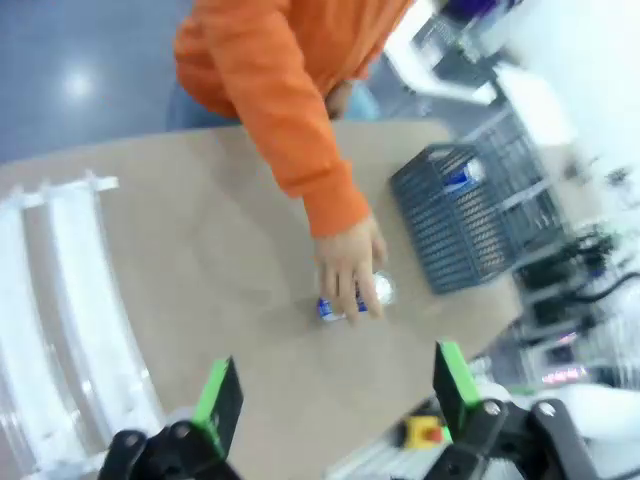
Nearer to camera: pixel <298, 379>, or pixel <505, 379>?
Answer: Pixel <298, 379>
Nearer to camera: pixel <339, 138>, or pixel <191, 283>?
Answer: Pixel <191, 283>
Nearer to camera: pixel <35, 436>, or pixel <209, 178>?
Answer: Pixel <35, 436>
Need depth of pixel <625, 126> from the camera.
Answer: 2754 mm
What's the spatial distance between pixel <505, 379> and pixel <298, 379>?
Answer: 2338 mm
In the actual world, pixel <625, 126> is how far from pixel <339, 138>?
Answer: 3960 mm
